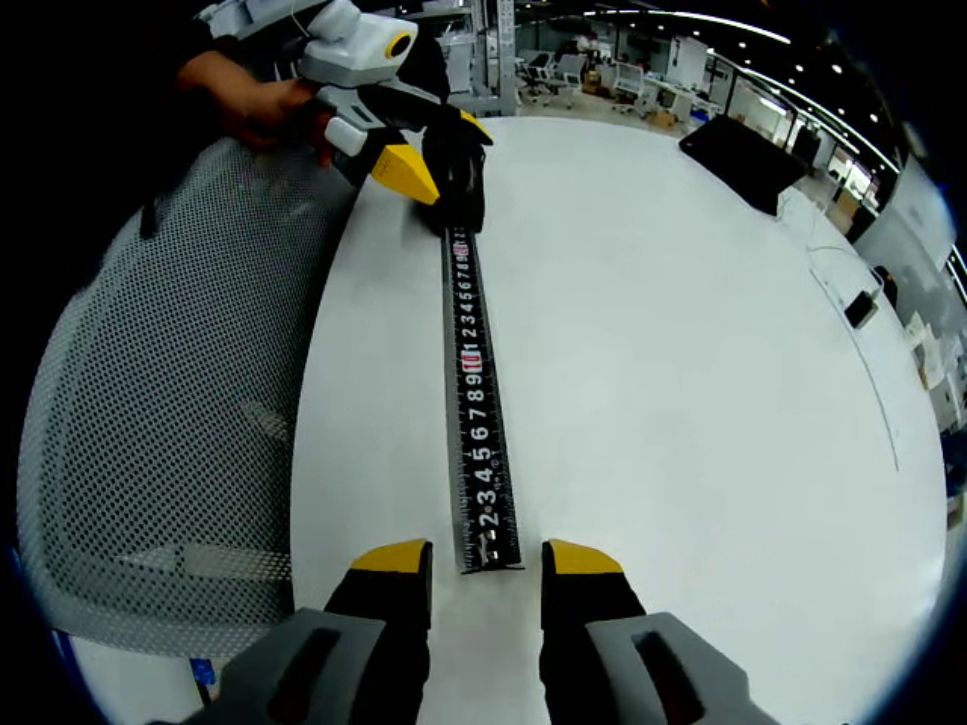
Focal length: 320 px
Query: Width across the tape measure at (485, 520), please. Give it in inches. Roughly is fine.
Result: The tape measure at (485, 520): about 1in.
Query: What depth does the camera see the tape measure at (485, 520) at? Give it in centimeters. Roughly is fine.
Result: Roughly 13cm.
